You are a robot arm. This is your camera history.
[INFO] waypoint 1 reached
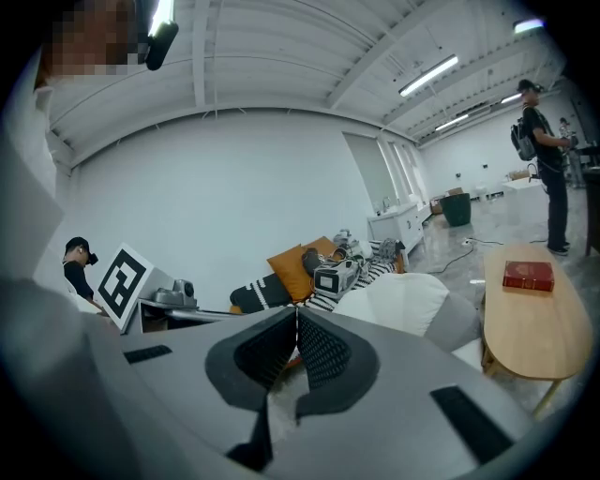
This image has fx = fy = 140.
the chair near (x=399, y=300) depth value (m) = 0.66
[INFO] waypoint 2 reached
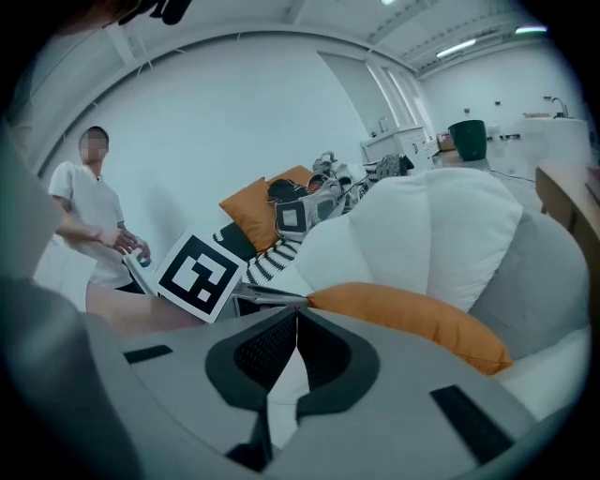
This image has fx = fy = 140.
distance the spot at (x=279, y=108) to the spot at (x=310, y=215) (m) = 1.23
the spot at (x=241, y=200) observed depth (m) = 0.93
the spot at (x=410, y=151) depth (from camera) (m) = 1.14
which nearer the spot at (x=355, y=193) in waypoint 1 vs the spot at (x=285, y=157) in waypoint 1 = spot at (x=285, y=157) in waypoint 1
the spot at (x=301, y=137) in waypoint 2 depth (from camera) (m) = 1.18
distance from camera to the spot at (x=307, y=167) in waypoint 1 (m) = 1.76
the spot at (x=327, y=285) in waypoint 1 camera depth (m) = 1.07
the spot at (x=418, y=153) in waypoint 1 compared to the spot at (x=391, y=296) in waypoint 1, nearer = spot at (x=391, y=296) in waypoint 1
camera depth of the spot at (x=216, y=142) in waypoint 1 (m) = 1.31
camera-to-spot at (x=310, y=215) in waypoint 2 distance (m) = 0.60
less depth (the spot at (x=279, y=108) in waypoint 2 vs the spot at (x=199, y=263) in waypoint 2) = spot at (x=199, y=263) in waypoint 2
